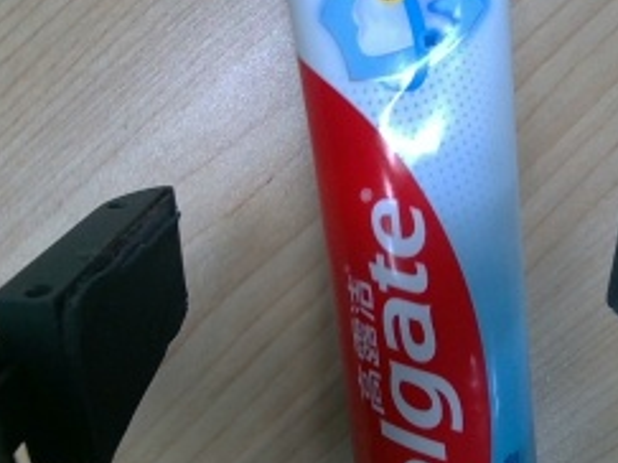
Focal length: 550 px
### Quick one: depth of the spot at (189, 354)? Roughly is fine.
approximately 14cm

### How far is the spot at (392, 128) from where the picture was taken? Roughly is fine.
approximately 10cm

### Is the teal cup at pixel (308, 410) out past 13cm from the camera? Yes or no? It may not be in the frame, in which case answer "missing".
missing

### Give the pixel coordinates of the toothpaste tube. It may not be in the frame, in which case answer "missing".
(415, 253)

